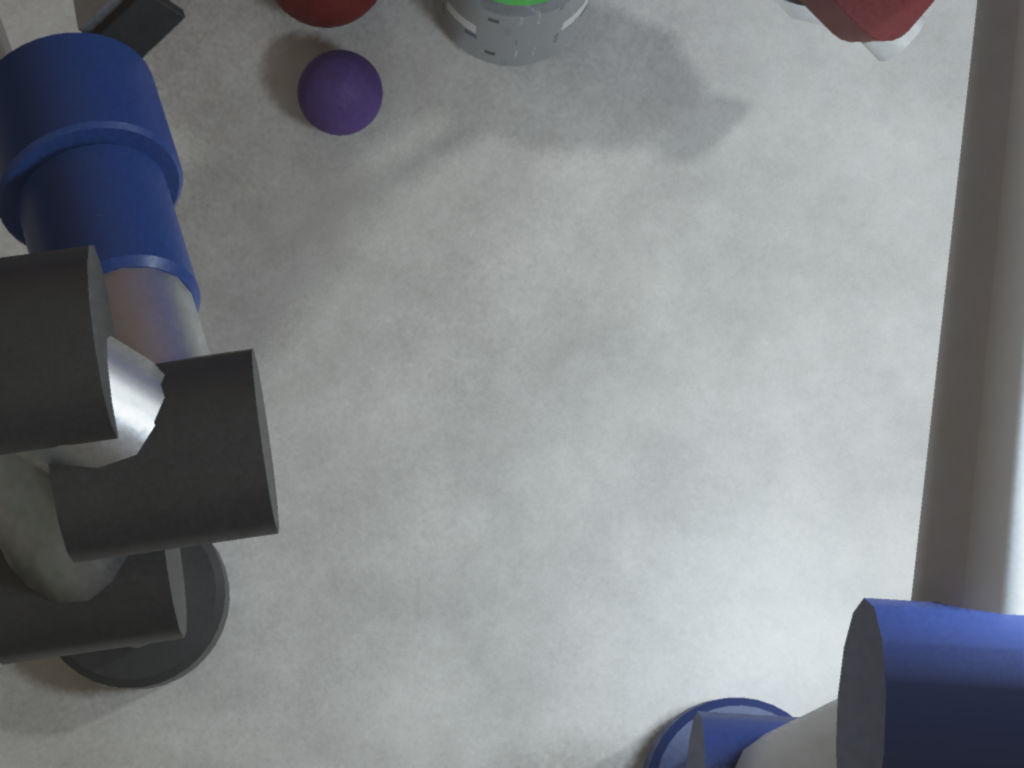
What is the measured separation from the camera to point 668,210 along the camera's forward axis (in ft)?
3.72

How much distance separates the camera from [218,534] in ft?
2.60

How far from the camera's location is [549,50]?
1126 millimetres

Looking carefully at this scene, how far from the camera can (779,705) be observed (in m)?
1.10

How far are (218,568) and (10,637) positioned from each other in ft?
0.64

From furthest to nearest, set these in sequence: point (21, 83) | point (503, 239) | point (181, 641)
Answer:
point (503, 239) > point (181, 641) > point (21, 83)

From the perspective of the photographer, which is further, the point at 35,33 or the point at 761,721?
the point at 35,33

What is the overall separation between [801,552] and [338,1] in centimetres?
35.6

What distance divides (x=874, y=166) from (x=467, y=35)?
22.0 centimetres

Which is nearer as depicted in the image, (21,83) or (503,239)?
(21,83)

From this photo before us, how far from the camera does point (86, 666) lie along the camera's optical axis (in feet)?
3.45

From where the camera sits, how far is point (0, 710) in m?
1.08

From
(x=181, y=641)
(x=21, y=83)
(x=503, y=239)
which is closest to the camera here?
(x=21, y=83)

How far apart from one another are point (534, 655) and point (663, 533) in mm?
88

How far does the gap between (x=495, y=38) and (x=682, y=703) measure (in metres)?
0.34

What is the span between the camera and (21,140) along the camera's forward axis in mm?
864

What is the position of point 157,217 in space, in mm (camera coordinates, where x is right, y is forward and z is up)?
(-135, 850, 64)

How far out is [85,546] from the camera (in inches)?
30.81

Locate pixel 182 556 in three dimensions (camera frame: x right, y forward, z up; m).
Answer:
(-0.157, 1.061, -0.082)

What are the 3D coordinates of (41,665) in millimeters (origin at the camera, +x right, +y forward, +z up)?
(-229, 1084, -137)

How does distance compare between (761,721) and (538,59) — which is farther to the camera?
(538,59)

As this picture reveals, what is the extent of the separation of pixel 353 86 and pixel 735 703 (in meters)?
0.35

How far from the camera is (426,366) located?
3.662 feet
